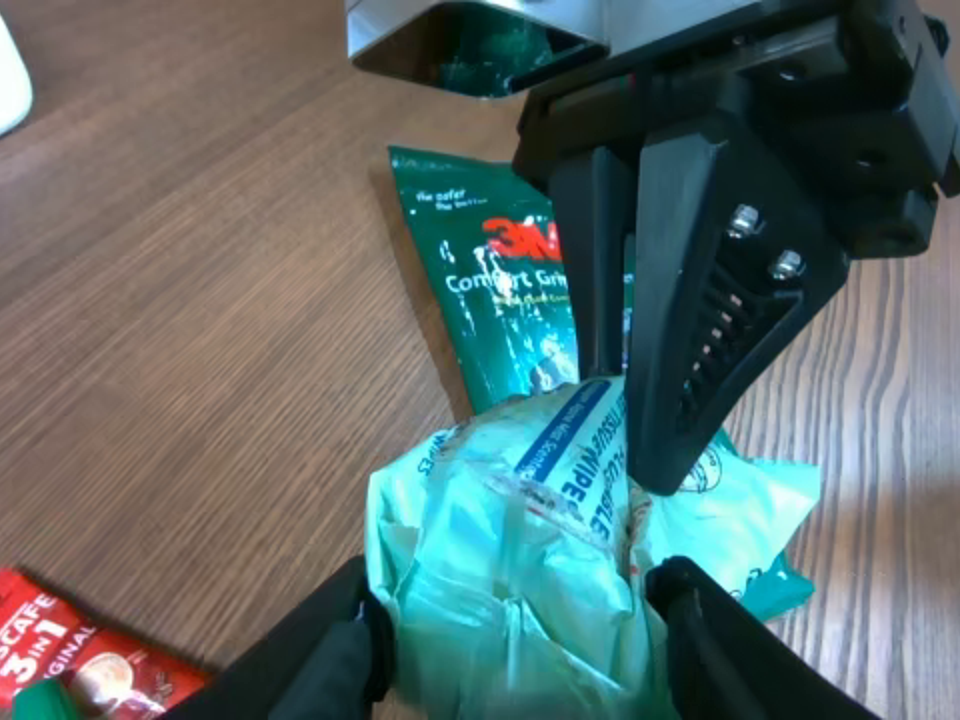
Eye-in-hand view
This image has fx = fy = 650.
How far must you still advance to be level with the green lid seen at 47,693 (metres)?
Approx. 0.049 metres.
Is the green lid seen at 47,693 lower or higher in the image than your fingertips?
In the image, the green lid seen at 47,693 appears lower than the fingertips.
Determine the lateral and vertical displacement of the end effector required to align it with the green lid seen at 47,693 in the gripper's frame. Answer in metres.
The sideways and vertical offset from the gripper's axis to the green lid seen at 47,693 is 0.133 metres to the left and 0.090 metres down.
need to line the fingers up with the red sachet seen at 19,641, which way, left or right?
Left, judging by the image.
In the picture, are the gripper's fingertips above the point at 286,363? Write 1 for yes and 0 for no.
0.
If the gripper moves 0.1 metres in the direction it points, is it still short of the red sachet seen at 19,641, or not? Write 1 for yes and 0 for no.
0
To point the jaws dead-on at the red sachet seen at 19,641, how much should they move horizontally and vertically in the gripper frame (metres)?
It's 0.151 metres to the left and 0.088 metres down in the gripper's frame.
